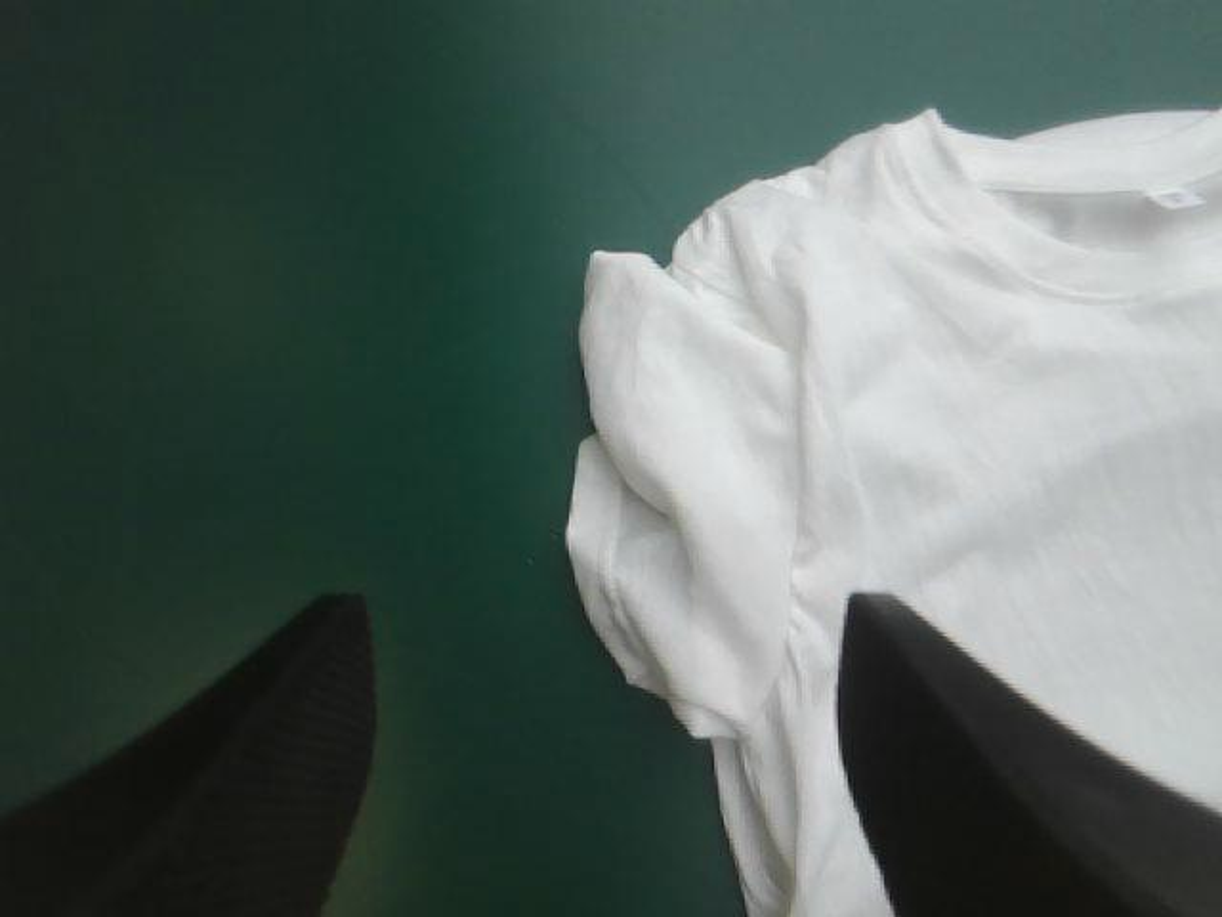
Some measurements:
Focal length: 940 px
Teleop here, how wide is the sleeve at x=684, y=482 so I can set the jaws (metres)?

Approximately 0.085 metres

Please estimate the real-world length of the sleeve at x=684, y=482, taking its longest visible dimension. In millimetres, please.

Approximately 162 millimetres

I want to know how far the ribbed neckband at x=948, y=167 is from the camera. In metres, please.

Approximately 0.381 metres

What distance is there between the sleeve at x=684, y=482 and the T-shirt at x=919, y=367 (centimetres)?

Approximately 11.1 centimetres

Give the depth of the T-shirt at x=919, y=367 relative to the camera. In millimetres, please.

Approximately 371 millimetres

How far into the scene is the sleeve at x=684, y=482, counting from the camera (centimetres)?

Approximately 33.2 centimetres

